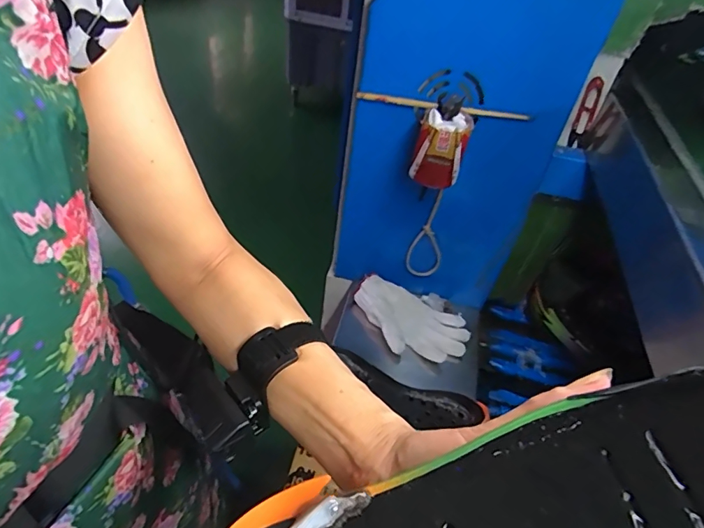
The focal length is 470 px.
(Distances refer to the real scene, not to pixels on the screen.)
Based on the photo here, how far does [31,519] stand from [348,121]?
64.1 centimetres

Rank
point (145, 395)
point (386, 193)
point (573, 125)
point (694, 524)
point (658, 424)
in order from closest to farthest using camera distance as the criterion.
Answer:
point (694, 524), point (658, 424), point (145, 395), point (573, 125), point (386, 193)

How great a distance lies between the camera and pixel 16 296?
16.9 cm

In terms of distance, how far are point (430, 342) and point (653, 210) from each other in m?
0.384

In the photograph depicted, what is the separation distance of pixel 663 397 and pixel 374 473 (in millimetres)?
136

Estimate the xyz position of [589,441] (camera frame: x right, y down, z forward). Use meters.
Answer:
(0.095, 0.072, 0.188)

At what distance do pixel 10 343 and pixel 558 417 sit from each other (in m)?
0.219

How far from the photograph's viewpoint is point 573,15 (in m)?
0.603

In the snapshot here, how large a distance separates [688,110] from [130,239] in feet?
2.102

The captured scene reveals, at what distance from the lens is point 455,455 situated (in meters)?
0.214

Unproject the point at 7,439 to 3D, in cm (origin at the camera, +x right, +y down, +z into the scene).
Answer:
(-15.0, 7.6, 18.8)

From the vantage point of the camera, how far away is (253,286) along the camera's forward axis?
1.123 feet

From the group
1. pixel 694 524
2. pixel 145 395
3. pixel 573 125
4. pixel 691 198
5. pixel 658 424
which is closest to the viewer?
pixel 694 524

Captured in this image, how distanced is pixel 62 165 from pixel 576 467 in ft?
0.797

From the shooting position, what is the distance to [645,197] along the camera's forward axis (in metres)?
0.480

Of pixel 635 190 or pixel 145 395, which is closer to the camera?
pixel 145 395

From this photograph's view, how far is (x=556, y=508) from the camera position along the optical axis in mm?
180

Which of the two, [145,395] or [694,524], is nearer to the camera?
[694,524]

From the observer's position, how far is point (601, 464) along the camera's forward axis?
0.598 ft

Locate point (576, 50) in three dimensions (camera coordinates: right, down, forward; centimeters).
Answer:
(27.4, -25.8, 62.4)

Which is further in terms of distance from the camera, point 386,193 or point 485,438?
point 386,193

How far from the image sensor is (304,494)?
0.223 m

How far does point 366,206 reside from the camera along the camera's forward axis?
817mm
